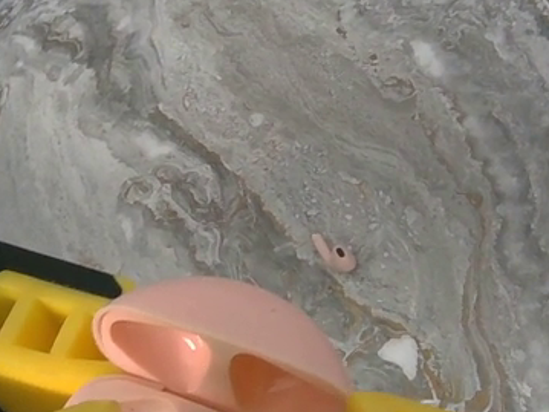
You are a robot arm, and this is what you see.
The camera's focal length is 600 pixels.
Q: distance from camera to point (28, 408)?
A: 124 millimetres
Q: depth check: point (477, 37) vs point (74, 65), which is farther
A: point (74, 65)
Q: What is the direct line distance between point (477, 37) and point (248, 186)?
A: 165 millimetres
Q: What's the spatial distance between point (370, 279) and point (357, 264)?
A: 12 millimetres
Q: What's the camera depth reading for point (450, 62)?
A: 365 millimetres
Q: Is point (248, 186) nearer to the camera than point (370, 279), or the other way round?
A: point (370, 279)
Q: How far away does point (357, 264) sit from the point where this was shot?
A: 336 millimetres
